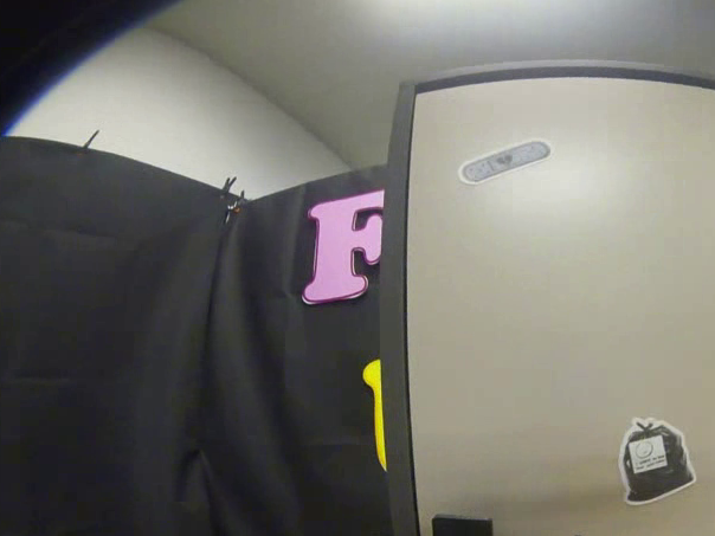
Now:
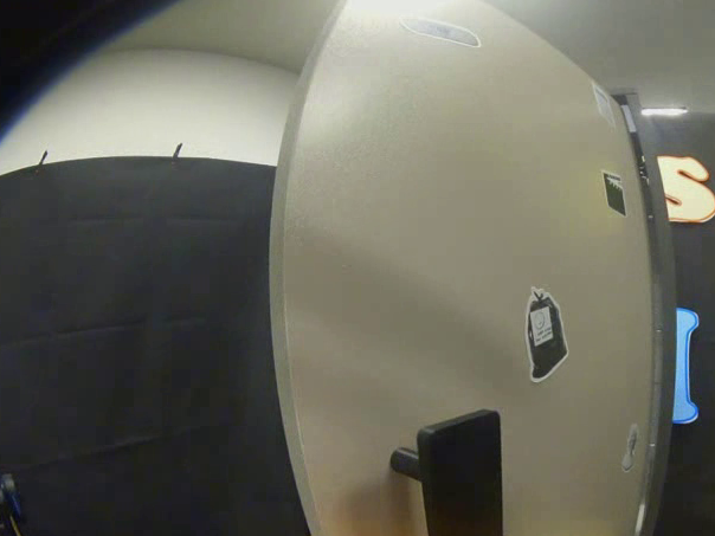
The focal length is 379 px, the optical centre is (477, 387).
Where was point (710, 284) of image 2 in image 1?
hidden
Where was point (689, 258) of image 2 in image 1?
hidden
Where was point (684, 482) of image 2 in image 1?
out of view
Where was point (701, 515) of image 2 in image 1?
out of view
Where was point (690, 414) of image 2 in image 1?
hidden
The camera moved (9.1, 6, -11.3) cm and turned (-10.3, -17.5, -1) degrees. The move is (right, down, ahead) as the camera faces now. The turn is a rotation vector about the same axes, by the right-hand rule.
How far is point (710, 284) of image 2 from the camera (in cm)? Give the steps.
Same point in image 1: hidden, so can't triangulate
Estimated depth ≈ 77.2 cm
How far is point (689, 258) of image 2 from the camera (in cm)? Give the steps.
Same point in image 1: hidden, so can't triangulate
Estimated depth ≈ 78.2 cm
